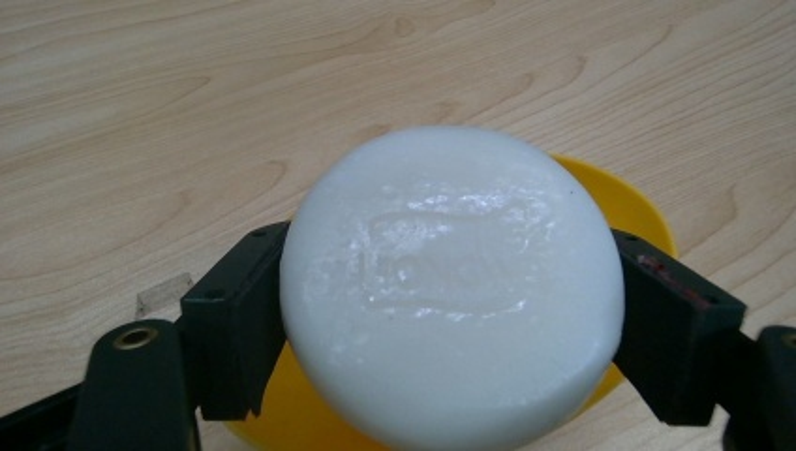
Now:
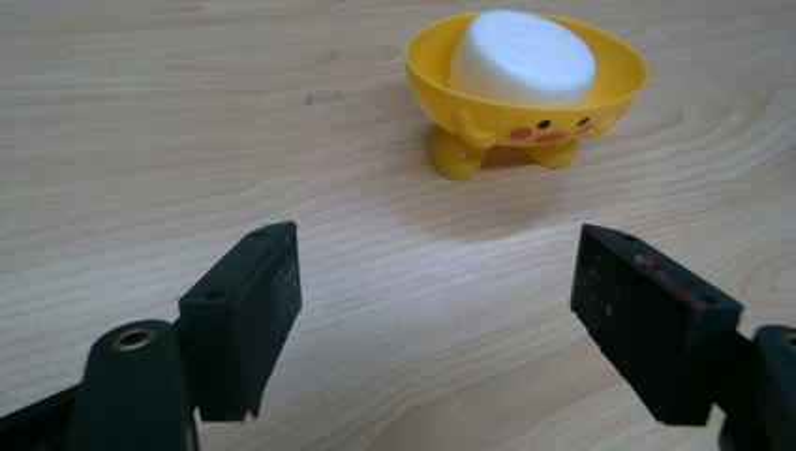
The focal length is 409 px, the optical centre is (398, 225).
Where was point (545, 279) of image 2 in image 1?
out of view
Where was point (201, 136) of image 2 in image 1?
out of view
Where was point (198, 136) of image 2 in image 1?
out of view
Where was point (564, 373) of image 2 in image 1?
out of view
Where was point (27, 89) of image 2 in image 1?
out of view
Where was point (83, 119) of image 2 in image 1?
out of view
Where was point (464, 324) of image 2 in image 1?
out of view
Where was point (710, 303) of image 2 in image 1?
on the gripper
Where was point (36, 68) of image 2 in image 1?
out of view
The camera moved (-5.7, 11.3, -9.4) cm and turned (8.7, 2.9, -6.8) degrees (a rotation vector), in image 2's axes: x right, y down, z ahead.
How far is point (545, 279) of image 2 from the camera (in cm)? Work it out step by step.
Same point in image 1: out of view, so can't triangulate
Estimated depth: about 19.3 cm
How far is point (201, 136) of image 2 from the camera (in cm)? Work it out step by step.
Same point in image 1: out of view, so can't triangulate
Estimated depth: about 20.7 cm
